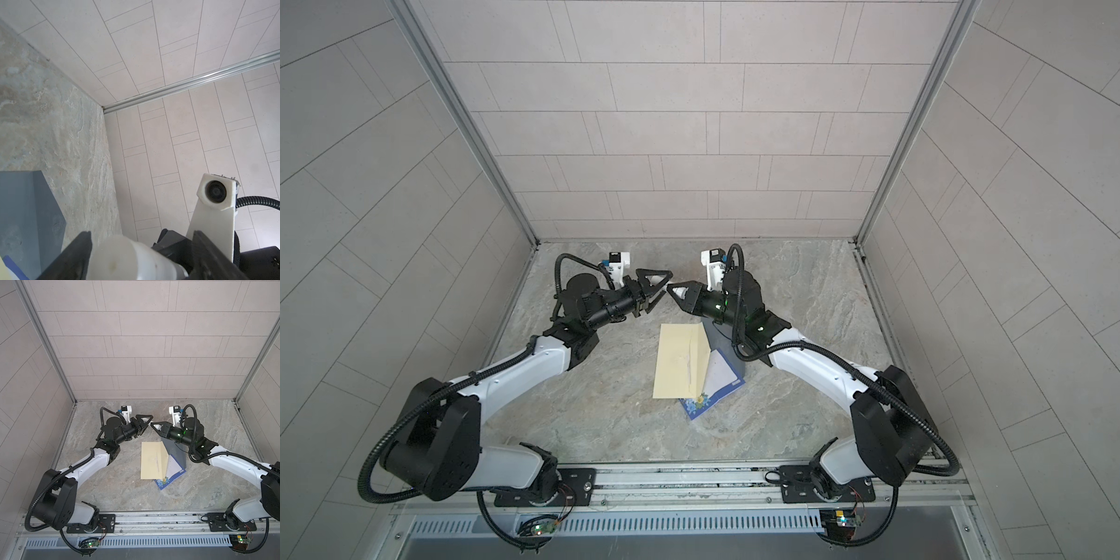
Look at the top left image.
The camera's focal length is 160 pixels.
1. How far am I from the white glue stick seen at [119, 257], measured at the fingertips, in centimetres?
roughly 3.4cm
